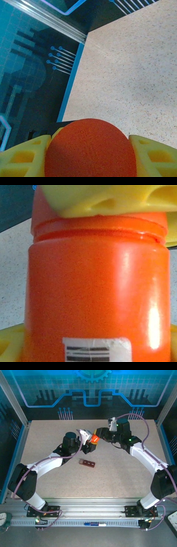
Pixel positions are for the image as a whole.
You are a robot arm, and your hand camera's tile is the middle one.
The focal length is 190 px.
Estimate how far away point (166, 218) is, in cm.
6.2
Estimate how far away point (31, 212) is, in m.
0.569
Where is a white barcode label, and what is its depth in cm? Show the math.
Location: (96, 356)
Edges: (65, 358), (131, 358)
Size in the image = 131 - 65 = 66 px
Real size ≈ 1.8 cm
Distance = focal length · real size / size in the image = 190 · 1.8 / 66 = 5.2 cm
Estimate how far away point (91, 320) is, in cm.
5.0
